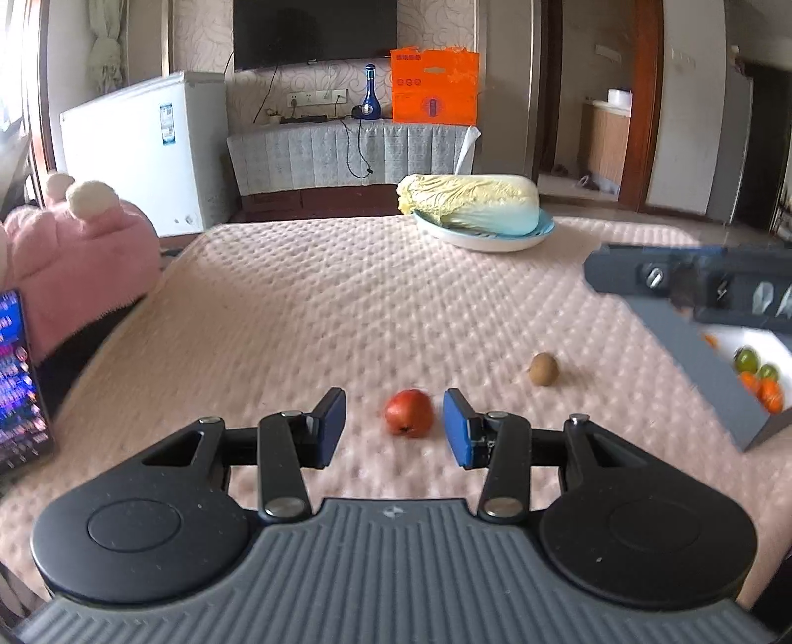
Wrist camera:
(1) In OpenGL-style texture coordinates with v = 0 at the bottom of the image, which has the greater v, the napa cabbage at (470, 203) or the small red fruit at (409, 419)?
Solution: the napa cabbage
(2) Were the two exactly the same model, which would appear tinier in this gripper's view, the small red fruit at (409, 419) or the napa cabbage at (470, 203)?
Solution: the napa cabbage
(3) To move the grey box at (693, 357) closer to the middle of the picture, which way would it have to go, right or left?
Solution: left
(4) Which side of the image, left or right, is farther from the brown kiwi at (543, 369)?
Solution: left
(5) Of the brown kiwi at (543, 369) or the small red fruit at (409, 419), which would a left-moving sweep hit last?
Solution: the small red fruit
